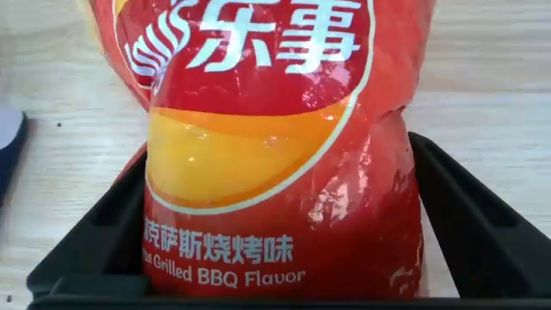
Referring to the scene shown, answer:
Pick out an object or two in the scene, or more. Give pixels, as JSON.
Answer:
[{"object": "chips bag", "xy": [275, 172]}]

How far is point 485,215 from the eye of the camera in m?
0.08

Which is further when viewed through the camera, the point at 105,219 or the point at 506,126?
the point at 506,126

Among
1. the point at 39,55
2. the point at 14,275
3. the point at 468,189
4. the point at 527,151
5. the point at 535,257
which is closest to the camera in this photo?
the point at 535,257

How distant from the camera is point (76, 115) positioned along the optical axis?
185 millimetres

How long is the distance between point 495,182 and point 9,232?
273mm

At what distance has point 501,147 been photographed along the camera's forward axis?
133 millimetres

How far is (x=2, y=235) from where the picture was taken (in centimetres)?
17.2

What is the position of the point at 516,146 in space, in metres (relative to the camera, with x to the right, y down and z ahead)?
(0.114, -0.005, 0.133)

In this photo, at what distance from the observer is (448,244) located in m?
0.09

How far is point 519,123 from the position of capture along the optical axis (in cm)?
13.4

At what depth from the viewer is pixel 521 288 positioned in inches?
2.47

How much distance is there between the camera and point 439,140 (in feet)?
0.46

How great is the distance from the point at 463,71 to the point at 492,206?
3.69 inches

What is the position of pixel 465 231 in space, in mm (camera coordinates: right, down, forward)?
(55, 21, 81)

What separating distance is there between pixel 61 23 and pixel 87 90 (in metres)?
0.07

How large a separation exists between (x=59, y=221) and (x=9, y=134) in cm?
6.9

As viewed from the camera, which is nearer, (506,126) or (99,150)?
(506,126)
